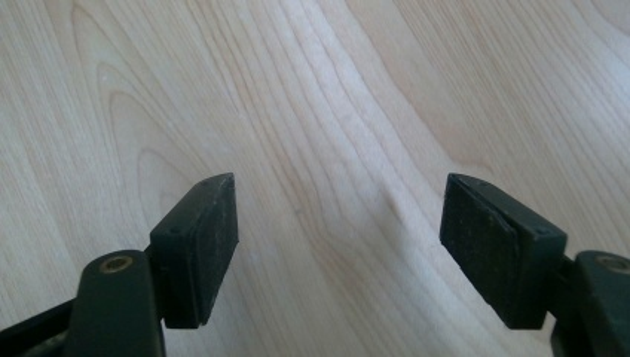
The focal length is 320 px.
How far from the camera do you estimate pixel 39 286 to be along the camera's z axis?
0.134m

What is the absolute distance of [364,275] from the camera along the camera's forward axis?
0.133m

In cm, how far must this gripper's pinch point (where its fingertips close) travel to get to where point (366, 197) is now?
2.8

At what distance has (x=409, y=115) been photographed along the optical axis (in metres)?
0.140

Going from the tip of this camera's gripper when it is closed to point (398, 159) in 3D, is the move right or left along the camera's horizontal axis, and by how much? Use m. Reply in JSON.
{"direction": "right", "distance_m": 0.027}

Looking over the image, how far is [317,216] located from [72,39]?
13.7 cm

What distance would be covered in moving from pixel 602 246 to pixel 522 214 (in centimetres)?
9.6

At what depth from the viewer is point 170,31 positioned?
0.145 metres

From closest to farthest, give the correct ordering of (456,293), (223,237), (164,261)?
(164,261) → (223,237) → (456,293)

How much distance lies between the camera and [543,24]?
0.144 metres

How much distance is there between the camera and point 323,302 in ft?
0.434

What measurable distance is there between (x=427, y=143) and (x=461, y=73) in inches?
1.40

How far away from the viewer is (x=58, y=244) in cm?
13.6

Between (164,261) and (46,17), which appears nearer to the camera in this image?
(164,261)

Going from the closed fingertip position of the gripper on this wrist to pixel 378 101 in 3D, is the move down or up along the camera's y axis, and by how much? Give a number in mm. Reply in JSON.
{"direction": "up", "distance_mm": 40}

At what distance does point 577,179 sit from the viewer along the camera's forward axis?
0.449 feet

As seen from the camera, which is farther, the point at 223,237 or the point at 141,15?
the point at 141,15

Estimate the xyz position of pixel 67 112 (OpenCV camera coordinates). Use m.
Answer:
(-0.109, -0.029, 0.142)

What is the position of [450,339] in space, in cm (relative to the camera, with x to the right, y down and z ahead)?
(5.5, 6.6, 13.0)

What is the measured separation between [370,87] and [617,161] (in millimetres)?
110

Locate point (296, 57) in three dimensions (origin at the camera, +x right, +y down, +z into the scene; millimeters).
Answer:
(-8, -54, 144)

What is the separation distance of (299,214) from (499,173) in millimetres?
87

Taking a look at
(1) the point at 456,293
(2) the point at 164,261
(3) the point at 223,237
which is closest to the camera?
(2) the point at 164,261

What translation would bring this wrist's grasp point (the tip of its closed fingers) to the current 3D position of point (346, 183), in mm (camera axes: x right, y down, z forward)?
(5, -4, 25)

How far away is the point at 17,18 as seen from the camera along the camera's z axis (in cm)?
14.6

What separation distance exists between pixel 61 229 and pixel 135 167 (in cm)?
4.0

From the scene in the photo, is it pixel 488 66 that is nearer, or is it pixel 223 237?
pixel 223 237
